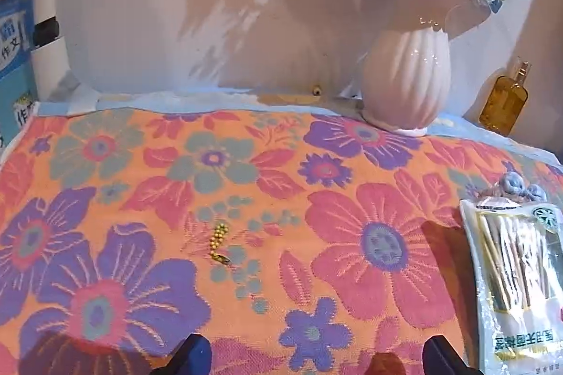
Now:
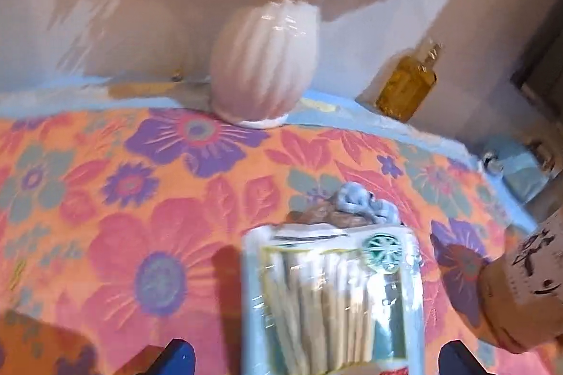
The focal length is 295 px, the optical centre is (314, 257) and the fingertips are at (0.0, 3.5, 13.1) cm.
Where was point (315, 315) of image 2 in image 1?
[515, 261]
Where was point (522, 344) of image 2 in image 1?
out of view
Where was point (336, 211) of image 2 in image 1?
[506, 193]
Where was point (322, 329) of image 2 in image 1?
[520, 272]
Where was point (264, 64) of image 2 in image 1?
[420, 78]
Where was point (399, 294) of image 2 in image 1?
[560, 250]
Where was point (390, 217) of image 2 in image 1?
[542, 196]
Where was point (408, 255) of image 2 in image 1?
[559, 222]
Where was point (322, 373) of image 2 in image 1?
[525, 305]
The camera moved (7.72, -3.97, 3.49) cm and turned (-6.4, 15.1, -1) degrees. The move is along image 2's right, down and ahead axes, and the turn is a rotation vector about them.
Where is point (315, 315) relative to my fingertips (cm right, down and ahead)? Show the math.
Match in image 1: (515, 261)
Lens distortion: too large to triangulate
Estimated depth ≈ 13.4 cm
Right of the camera = (x - centre x) · depth / focal length = (315 - 314) · 13.4 / 295 = 0.0 cm
Down from the camera = (y - centre y) · depth / focal length = (315 - 257) · 13.4 / 295 = 2.6 cm
Offset = (right, down, depth) - fingertips = (0.0, 2.6, 13.4) - (0.0, 3.5, 13.1) = (0.0, -0.9, 0.3) cm
Is that point where the fingertips would close? maybe
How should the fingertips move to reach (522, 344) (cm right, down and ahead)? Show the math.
Match in image 1: out of view, so can't triangulate
Estimated depth ≈ 20.1 cm
Right of the camera ≈ 18.1 cm
Down from the camera ≈ 7.5 cm
Offset = (right, down, depth) - fingertips = (18.1, 7.5, 20.1) - (0.0, 3.5, 13.1) = (18.1, 4.0, 7.0) cm
Is that point where the fingertips would close? no
